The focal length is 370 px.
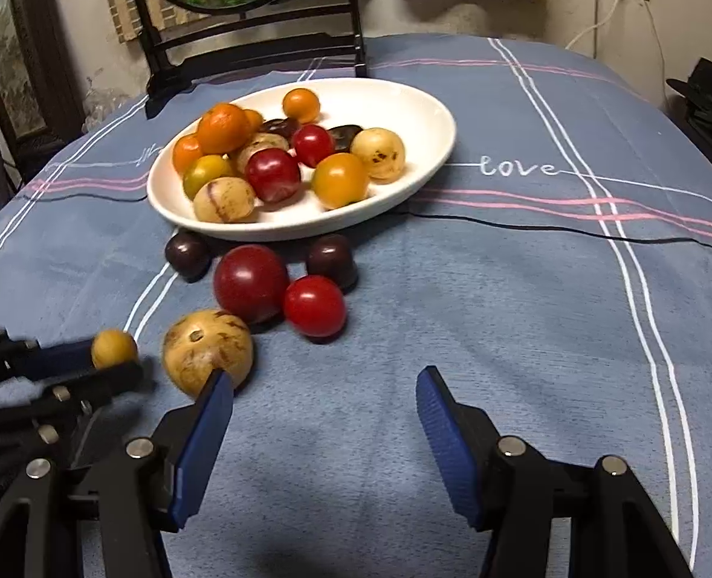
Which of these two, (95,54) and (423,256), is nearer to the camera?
(423,256)

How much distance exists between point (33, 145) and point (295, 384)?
1.915 metres

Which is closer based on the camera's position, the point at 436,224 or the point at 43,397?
the point at 43,397

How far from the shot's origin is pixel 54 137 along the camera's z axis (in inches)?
43.86

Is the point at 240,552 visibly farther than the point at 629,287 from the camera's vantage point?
No

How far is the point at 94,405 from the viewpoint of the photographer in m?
0.127

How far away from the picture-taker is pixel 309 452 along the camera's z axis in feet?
0.485

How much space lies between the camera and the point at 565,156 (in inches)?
10.61

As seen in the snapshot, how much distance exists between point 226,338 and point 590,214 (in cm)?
24.3

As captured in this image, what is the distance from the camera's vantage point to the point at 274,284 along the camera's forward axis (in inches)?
7.10

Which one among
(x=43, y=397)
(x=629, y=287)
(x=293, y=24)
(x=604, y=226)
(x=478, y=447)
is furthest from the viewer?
(x=293, y=24)

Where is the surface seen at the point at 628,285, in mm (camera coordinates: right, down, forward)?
(167, -1, 183)

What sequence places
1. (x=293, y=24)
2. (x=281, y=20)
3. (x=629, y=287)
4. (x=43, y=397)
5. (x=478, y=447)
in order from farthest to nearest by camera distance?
(x=293, y=24) > (x=281, y=20) > (x=629, y=287) > (x=43, y=397) > (x=478, y=447)

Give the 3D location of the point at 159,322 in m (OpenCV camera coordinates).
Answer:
(-0.119, 0.021, 0.203)

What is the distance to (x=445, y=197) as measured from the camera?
251 millimetres

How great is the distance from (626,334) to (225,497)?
0.709 ft

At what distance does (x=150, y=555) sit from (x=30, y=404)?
10.4cm

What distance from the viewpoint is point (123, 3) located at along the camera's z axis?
0.830m

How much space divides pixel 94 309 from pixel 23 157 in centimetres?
188.2

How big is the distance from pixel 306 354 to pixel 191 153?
0.200 m

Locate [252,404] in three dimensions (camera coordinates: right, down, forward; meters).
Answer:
(-0.048, 0.055, 0.165)

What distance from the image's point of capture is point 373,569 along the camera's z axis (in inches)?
4.40

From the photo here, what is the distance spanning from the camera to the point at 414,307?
194 millimetres
